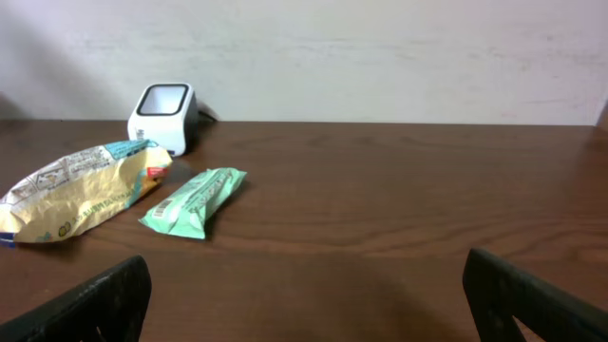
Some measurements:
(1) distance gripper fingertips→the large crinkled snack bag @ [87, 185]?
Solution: Looks like 346 millimetres.
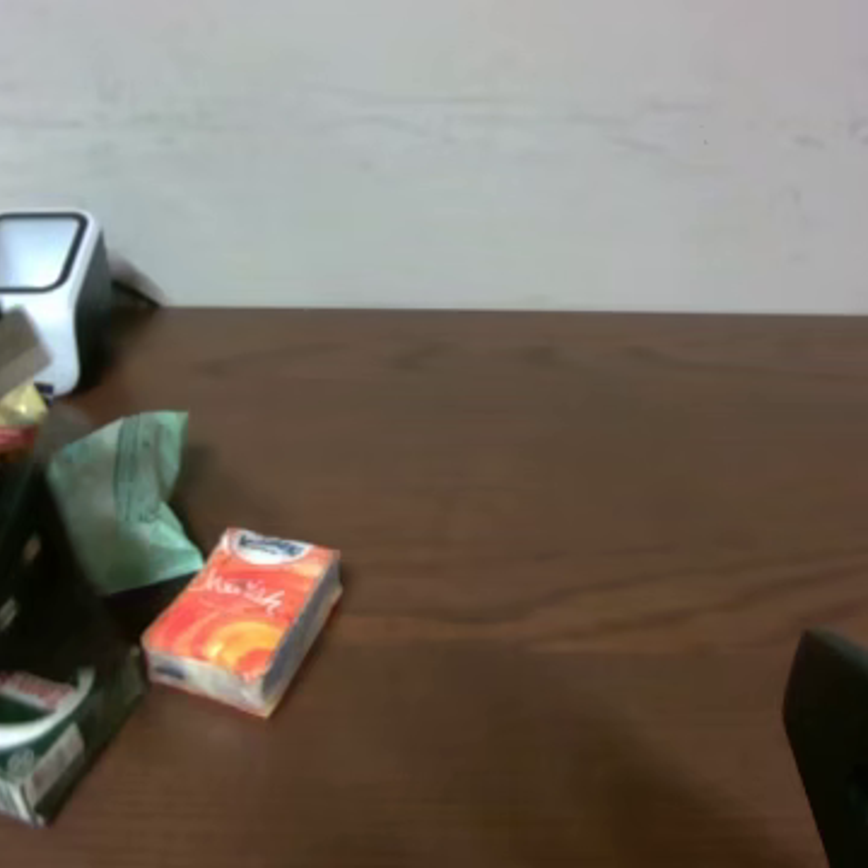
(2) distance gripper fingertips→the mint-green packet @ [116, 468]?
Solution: Looks like 296 millimetres.
